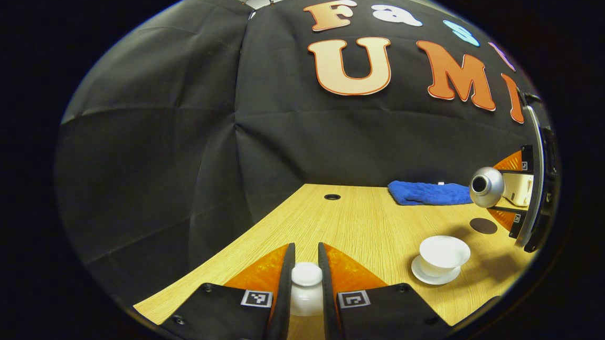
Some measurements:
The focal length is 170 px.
Input: Tell me if the surface at (x=182, y=169) is beyond 30 cm from the camera. Write 1 for yes and 0 for no.
Output: 1
Input: Which has more distance from the camera: the desk seen at (x=356, y=226) or the white teacup lid seen at (x=306, y=274)? Answer in a sentence.
Output: Comparing the desk seen at (x=356, y=226) and the white teacup lid seen at (x=306, y=274), the more distant object is the desk.
Input: Looking at this photo, what's the depth of the blue cloth seen at (x=428, y=192) in cm? Answer in a sentence.
Output: The camera is separated from the blue cloth seen at (x=428, y=192) by 44.9 cm.
Input: Which has the larger distance to the camera, the surface at (x=427, y=134) or the surface at (x=261, y=283)? Answer in a sentence.
Output: Out of the surface at (x=427, y=134) and the surface at (x=261, y=283), the one further from the camera is the surface at (x=427, y=134).
Input: How far from the camera would you say the surface at (x=374, y=157) is in cm? Answer in a sentence.
Output: The surface at (x=374, y=157) sits 57.5 cm from the camera.
Input: does the surface at (x=351, y=126) sit further than 30 cm away from the lens
Write 1 for yes and 0 for no.
Output: 1
